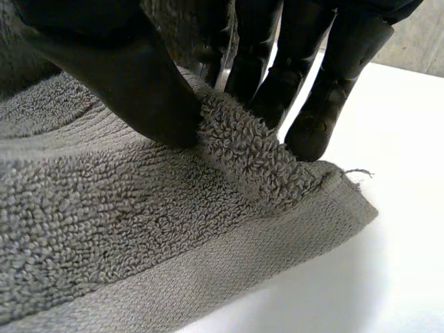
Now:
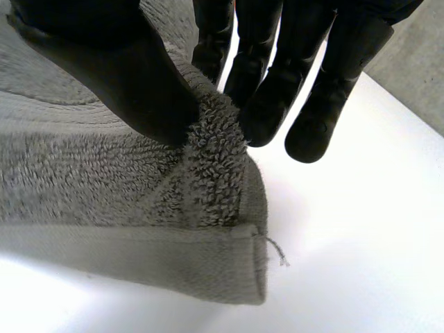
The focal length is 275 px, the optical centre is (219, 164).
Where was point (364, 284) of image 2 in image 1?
out of view
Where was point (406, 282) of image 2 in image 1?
out of view
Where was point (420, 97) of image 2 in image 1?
out of view
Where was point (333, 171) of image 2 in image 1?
out of view
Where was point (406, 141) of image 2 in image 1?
out of view
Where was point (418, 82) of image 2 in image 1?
out of view
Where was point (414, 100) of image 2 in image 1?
out of view
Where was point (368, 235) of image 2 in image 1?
out of view
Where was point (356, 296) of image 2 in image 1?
out of view
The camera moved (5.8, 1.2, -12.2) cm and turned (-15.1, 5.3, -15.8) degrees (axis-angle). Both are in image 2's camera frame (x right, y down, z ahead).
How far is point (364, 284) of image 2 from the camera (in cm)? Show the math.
In image 1: out of view, so can't triangulate
Estimated depth ≈ 24.2 cm
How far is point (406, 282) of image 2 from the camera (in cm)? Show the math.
In image 1: out of view, so can't triangulate
Estimated depth ≈ 26.0 cm
